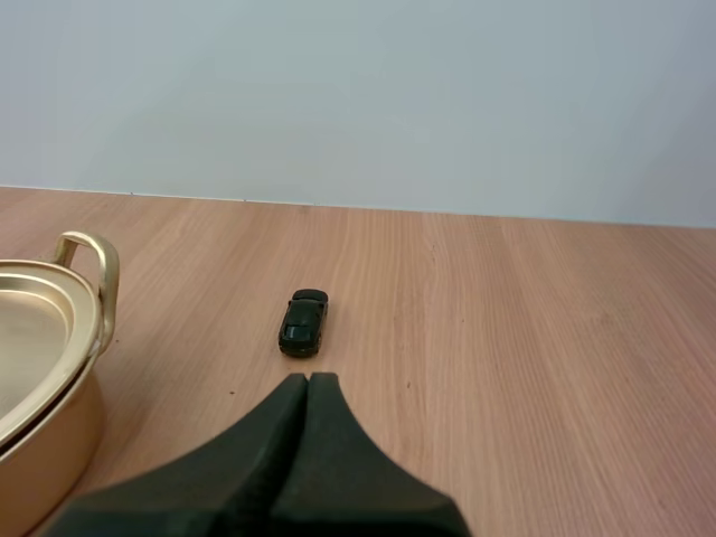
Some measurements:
the depth at the point at (538, 328)?
12.9 in
Where along the depth axis is the point at (323, 316), counting from the camera?
12.5 in
Compute the norm of the vector from the point at (538, 328) to the point at (86, 417).
11.7 in
Which is the more distant of the point at (493, 188) and the point at (424, 327)?
the point at (493, 188)
Depth estimate for the point at (441, 62), please.
15.8 in
How far does the point at (86, 417) lie from the point of view of this shot?
8.6 in
